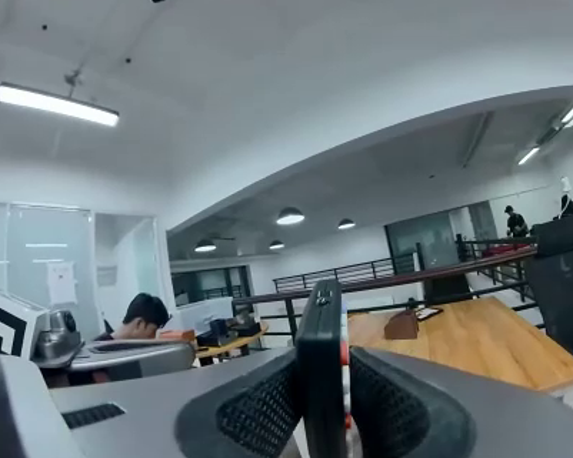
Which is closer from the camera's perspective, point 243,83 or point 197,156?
point 243,83

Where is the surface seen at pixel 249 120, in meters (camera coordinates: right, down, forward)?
(-0.505, -1.385, 2.650)

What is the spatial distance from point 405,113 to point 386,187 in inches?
240.67

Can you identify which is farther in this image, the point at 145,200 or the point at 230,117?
the point at 145,200

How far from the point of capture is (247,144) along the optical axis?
260.5 cm

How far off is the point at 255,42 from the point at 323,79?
3.878 ft

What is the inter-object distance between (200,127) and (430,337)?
153.85 inches

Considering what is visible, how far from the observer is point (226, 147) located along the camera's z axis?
2.855 m

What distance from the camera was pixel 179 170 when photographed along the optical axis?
360.2cm

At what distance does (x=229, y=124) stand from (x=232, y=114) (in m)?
0.148

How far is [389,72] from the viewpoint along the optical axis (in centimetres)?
165.0

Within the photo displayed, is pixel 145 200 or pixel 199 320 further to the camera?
pixel 145 200

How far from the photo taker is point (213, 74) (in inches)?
107.79

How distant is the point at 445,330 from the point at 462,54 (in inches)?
90.33

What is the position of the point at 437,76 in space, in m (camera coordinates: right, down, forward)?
(1.257, -1.378, 1.378)

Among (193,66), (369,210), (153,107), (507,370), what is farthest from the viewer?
(369,210)

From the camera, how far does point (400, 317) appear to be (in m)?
0.949

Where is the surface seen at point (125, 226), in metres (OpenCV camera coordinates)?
(-2.822, -0.070, 3.445)

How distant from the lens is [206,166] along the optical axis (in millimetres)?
3092

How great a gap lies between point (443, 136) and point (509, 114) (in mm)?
1639

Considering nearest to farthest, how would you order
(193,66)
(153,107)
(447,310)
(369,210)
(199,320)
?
1. (447,310)
2. (199,320)
3. (193,66)
4. (153,107)
5. (369,210)

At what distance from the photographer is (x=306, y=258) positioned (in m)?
9.001

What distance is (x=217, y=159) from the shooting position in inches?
115.73
